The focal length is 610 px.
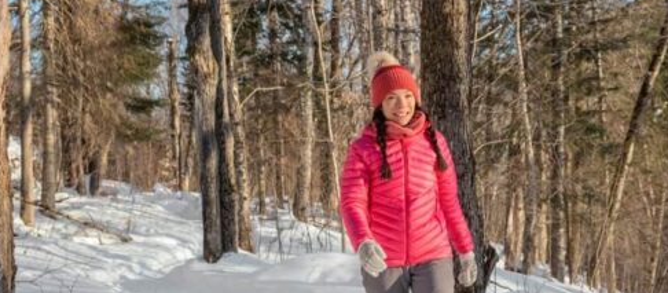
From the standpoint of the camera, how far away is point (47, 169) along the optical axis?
441 inches

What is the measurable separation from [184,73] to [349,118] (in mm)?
11941

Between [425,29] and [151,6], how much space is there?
14.3 meters

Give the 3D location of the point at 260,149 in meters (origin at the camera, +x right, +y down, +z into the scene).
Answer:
(-2.16, 0.08, 17.72)

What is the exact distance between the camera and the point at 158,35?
18733 mm

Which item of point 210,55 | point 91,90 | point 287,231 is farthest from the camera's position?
point 91,90

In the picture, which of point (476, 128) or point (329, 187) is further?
point (329, 187)

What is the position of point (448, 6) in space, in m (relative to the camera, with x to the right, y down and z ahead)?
(0.85, -1.04, 4.66)

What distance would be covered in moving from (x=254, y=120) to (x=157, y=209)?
585 cm

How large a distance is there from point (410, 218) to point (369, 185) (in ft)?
0.85

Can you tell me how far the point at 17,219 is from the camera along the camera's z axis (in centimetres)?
1033

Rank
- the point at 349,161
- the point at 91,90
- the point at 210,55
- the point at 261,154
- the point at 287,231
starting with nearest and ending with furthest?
the point at 349,161 → the point at 210,55 → the point at 287,231 → the point at 91,90 → the point at 261,154

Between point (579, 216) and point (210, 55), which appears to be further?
point (579, 216)

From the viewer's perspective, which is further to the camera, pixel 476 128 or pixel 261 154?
pixel 261 154

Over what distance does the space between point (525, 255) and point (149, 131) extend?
11689mm

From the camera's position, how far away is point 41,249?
8.07m

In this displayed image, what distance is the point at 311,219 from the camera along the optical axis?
1402 centimetres

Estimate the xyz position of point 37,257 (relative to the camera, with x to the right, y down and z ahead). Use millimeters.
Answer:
(-3803, 1427, 7545)

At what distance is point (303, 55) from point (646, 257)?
1543 cm

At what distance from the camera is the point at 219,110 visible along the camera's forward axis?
7.99m

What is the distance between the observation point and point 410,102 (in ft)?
10.1

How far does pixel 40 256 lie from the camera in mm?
7676

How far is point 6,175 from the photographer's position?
3.35m
